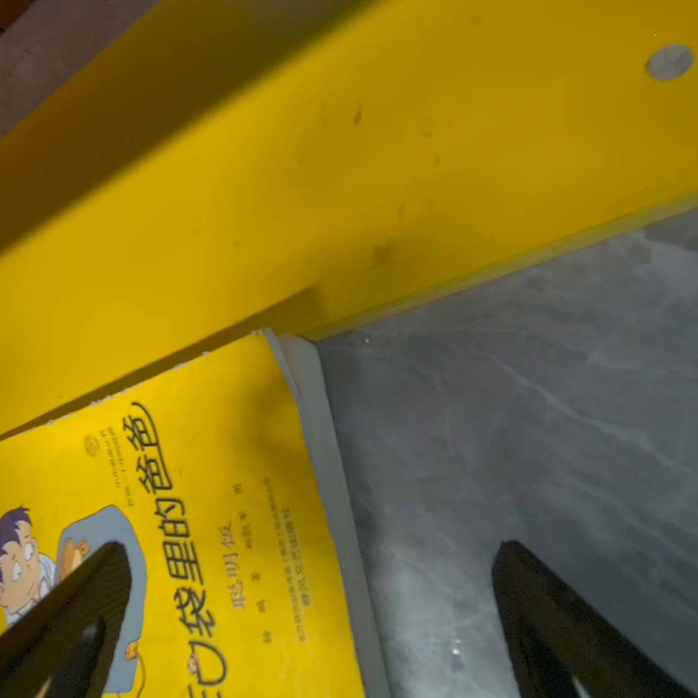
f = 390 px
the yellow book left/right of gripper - Left.
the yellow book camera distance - 5.6 inches.
